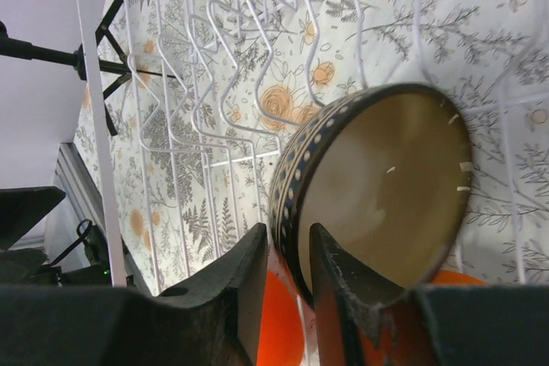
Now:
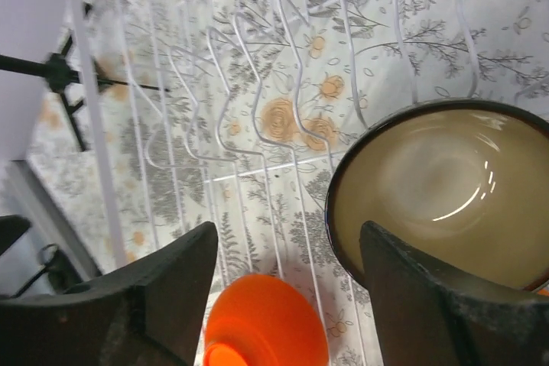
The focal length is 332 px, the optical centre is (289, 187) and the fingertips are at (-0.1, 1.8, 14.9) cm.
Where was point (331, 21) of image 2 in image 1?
[324, 5]
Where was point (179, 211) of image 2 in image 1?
[187, 194]
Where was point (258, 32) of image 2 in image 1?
[258, 18]
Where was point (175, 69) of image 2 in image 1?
[186, 58]
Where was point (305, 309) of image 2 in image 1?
[289, 309]
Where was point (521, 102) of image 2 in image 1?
[513, 89]
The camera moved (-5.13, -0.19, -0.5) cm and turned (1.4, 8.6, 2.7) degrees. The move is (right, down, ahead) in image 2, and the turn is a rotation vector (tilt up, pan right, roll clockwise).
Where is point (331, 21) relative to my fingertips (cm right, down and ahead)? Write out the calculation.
Match in image 1: (324, 5)
Lens distortion: small
Corrected for the turn = (324, 5) rotated by (-1.4, -8.6, -2.7) degrees = (266, 16)
Shift in x = 266 - 331 = -65 px
Pixels from centre = 266 - 289 = -23 px
Depth = (focal length * move right - pixels from centre * move ahead) / shift = (332 * (-5.13) - (-23) * (-0.5)) / (-65) = (-1703.16 - 11.5) / (-65) = -1714.66 / (-65) = 26.4 cm
Right of the camera = (x - centre x) * depth / focal length = (331 - 289) * 26.4 / 332 = 3.3 cm
Down from the camera = (y - centre y) * depth / focal length = (21 - 187) * 26.4 / 332 = -13.2 cm
From the fingertips = (right, down, depth) - fingertips = (3.3, -13.2, 26.4) - (-0.1, 1.8, 14.9) = (3.4, -15.0, 11.5) cm
Between the fingers? no
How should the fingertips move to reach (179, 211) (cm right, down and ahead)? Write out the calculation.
Match in image 1: (187, 194)
Lens distortion: small
Corrected for the turn = (187, 194) rotated by (-1.4, -8.6, -2.7) degrees = (130, 209)
Shift in x = 130 - 179 = -49 px
Pixels from centre = 130 - 289 = -159 px
Depth = (focal length * move right - pixels from centre * move ahead) / shift = (332 * (-5.13) - (-159) * (-0.5)) / (-49) = (-1703.16 - 79.5) / (-49) = -1782.66 / (-49) = 36.4 cm
Right of the camera: about -12.2 cm
Down from the camera: about 2.6 cm
From the fingertips = (right, down, depth) - fingertips = (-12.2, 2.6, 36.4) - (-0.1, 1.8, 14.9) = (-12.1, 0.8, 21.5) cm
Between the fingers? no
